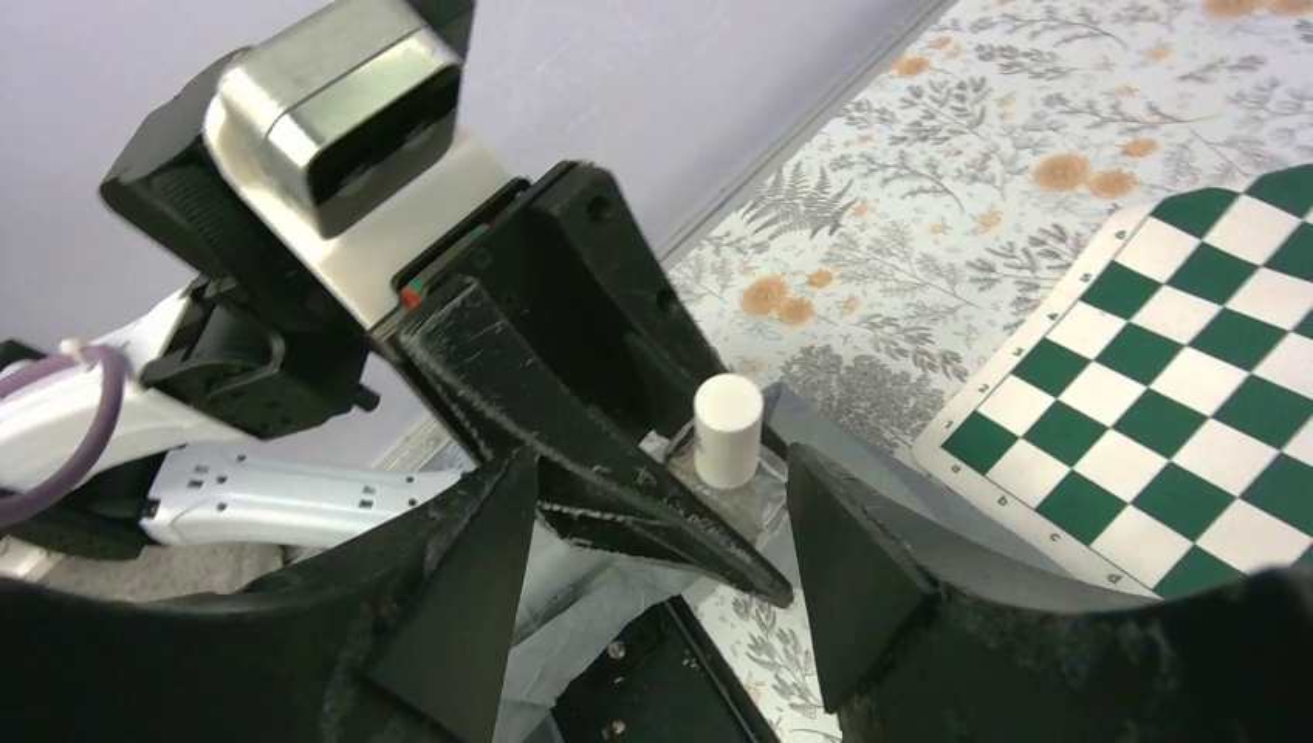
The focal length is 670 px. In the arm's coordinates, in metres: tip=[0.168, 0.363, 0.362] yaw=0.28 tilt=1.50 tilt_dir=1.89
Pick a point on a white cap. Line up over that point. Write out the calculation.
White cap: pixel (726, 401)
Going straight down, the gripper lands at: (730, 521)
Gap right in the image ≈ 0.016 m
Gap up in the image ≈ 0.012 m
Image right, in the arm's axes = (cos(yaw), sin(yaw)) = (cos(0.28), sin(0.28)) = (0.961, 0.276)
Image up, in the arm's axes = (-sin(yaw), cos(yaw)) = (-0.276, 0.961)
Move = gap right × image right + gap up × image up = 0.016 × (0.961, 0.276) + 0.012 × (-0.276, 0.961) = (0.012, 0.016) m
New position = tip + move = (0.168, 0.363) + (0.012, 0.016) = (0.180, 0.379) m
Distance to move = √(0.012² + 0.016²) = 0.02000 m
Lined up before moving (within 0.02 m)? 0.02000 ≥ 0.02, so no
